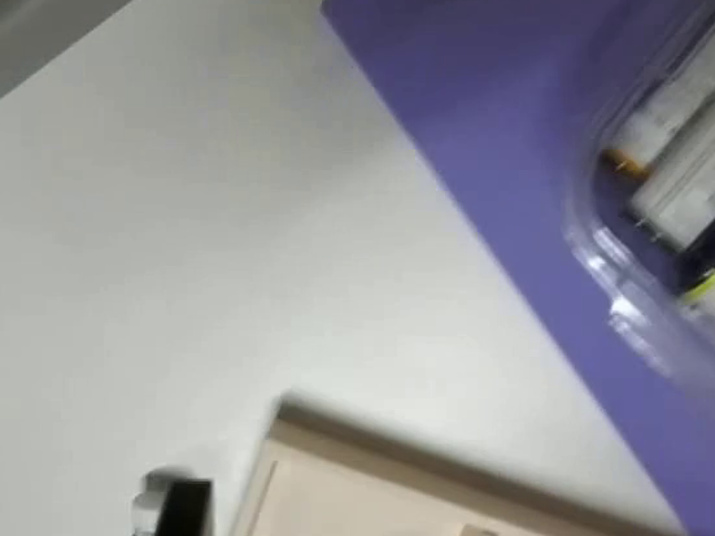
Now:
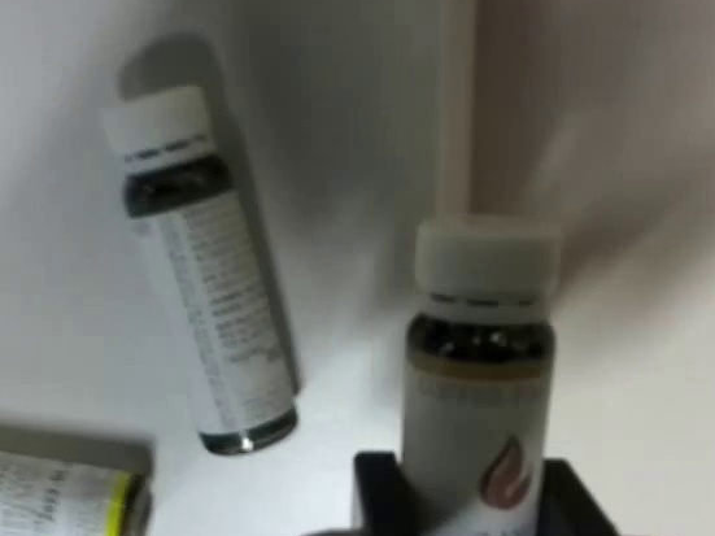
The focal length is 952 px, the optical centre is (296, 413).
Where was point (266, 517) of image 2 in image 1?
out of view
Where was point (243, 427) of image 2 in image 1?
out of view
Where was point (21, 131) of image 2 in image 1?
[85, 480]
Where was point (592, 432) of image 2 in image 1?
out of view
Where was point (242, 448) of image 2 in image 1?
out of view
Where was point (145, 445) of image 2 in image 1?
out of view
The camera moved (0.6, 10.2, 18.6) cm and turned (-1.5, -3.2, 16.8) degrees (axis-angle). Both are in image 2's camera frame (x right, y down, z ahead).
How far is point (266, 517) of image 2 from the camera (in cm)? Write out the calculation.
Same point in image 1: out of view, so can't triangulate
Estimated depth ~ 24.3 cm
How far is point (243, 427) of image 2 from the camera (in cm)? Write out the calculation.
Same point in image 1: out of view, so can't triangulate
Estimated depth ~ 21.1 cm
